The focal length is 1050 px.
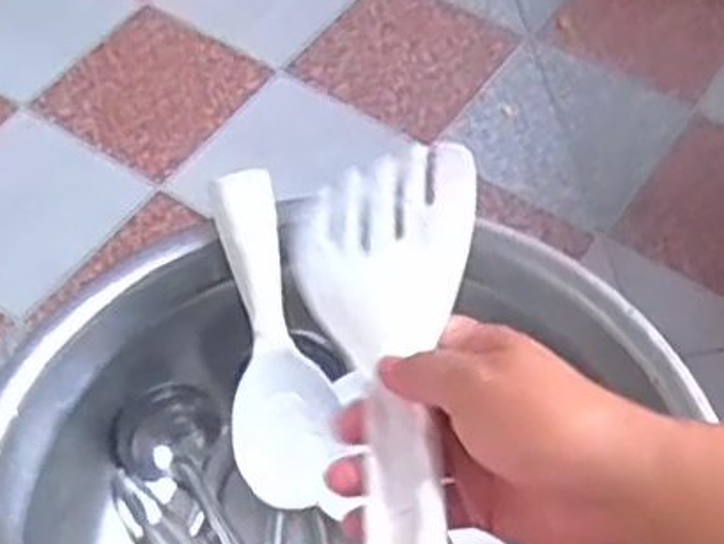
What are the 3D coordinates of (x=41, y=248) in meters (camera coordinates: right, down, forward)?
(-0.295, -0.021, 0.964)

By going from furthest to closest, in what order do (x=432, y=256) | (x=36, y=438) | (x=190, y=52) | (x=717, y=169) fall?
(x=190, y=52) > (x=717, y=169) > (x=36, y=438) > (x=432, y=256)

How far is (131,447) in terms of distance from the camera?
0.60m

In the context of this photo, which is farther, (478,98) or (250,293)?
(478,98)

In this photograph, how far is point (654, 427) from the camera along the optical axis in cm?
35.0

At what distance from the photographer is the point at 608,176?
100.3 cm

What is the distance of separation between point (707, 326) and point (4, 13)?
797mm

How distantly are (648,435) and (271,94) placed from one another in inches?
29.98

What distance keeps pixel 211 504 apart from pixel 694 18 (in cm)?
78.1

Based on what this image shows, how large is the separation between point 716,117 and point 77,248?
621 millimetres

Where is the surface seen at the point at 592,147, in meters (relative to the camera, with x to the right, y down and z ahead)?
(0.224, -0.120, 1.031)

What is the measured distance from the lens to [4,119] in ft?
3.46

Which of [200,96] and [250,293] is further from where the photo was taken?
[200,96]

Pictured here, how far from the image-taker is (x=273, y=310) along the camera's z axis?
0.60 m

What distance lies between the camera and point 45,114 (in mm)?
1058

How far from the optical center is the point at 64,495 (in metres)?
0.56

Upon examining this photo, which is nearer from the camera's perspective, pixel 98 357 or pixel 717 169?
pixel 98 357

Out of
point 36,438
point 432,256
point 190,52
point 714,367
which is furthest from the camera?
point 190,52

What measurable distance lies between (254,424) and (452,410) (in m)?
0.24

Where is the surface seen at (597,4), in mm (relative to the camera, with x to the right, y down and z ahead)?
(253, -287, 1142)

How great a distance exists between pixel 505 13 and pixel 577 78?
0.12 metres

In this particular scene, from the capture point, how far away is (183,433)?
0.61 m

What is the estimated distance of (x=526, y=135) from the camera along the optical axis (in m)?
1.04
